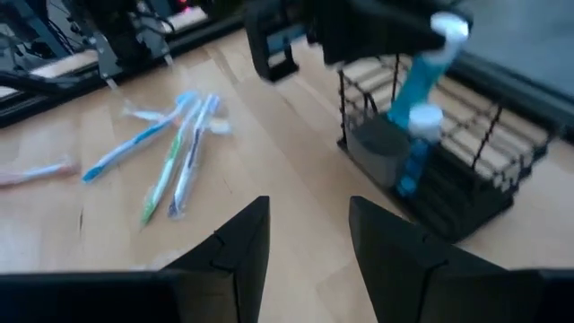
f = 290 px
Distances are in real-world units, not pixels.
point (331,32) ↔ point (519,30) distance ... 2254 mm.
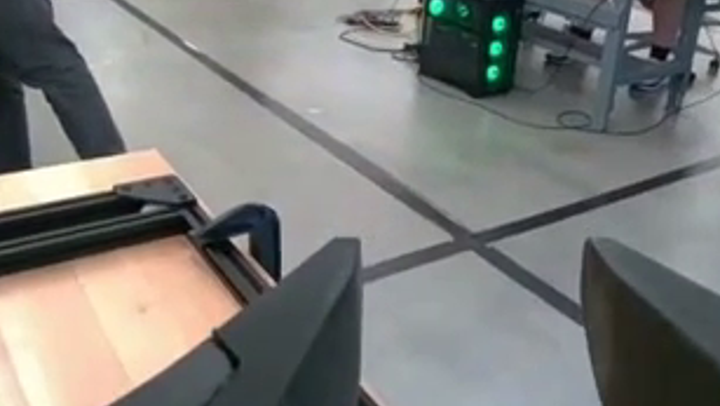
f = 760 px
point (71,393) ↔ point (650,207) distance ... 2473 mm.
